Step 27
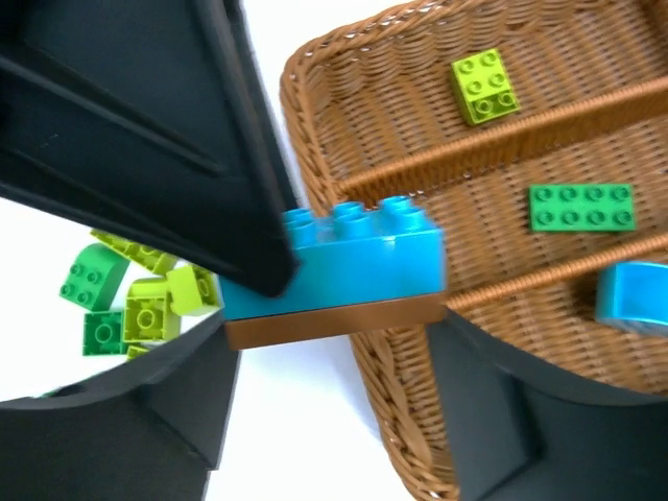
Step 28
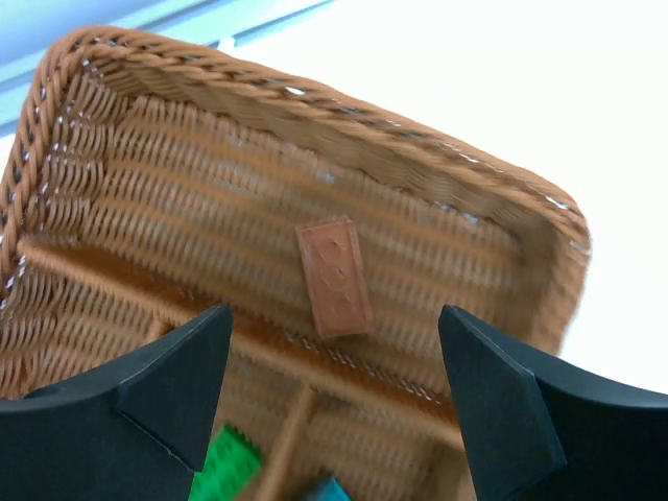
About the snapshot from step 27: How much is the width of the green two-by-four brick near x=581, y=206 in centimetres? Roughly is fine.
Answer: approximately 3 cm
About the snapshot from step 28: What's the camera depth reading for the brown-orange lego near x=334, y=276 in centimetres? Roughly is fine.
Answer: approximately 24 cm
